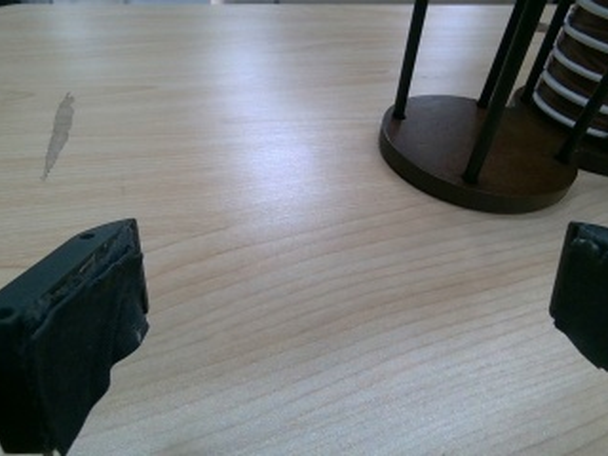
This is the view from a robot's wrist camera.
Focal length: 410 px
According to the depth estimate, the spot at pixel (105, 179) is 0.20m from the camera.
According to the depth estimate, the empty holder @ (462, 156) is 0.22m from the camera.
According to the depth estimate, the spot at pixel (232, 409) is 0.12m from the camera.
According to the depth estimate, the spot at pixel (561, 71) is 0.24m from the camera.
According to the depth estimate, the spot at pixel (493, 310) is 0.16m from the camera.
